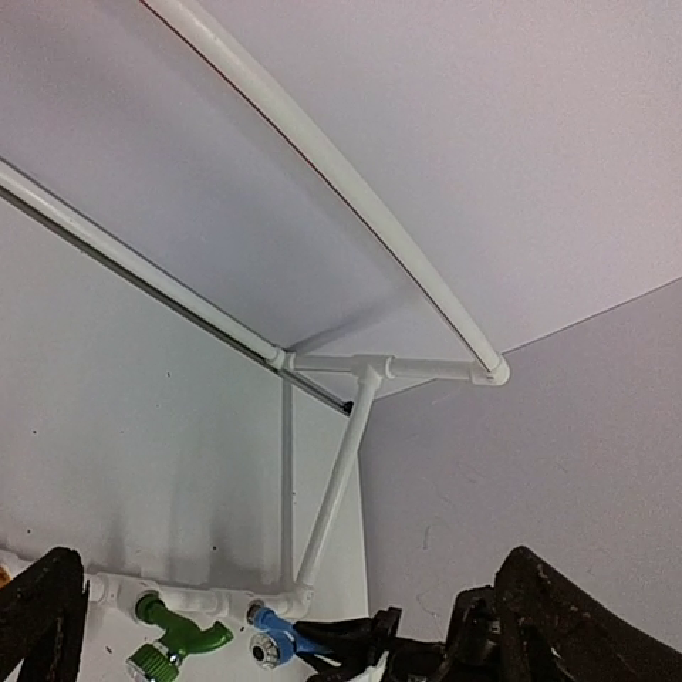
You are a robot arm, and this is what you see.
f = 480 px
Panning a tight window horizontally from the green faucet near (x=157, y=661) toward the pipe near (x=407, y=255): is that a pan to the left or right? right
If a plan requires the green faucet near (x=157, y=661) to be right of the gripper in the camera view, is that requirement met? no
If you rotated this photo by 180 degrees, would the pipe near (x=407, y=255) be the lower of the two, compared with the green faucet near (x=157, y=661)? yes
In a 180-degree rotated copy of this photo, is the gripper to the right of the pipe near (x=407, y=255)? yes
